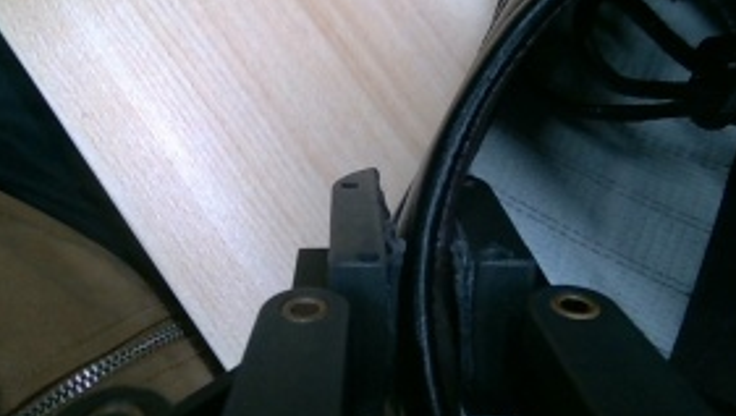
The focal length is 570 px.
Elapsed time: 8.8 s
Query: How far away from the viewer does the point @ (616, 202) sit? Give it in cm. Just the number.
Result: 16.5
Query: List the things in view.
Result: Gripper jaws, black curved strip, light wood surface, pale stitched fabric, dark cord, brown fabric with a zip
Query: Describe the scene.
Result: Two dark gripper jaws are closed around a glossy black curved strip above a light wood-grain surface. Pale blue-grey stitched fabric and a dark looped cord are on the right. Brown fabric with a metal zip shows at the lower left.
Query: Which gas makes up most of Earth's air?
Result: Nitrogen makes up most of Earth's air.
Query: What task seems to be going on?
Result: The gripper seems to be grasping or handling a black curved strip, which may be the edge of a larger item.
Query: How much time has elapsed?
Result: 8.8 seconds have elapsed.
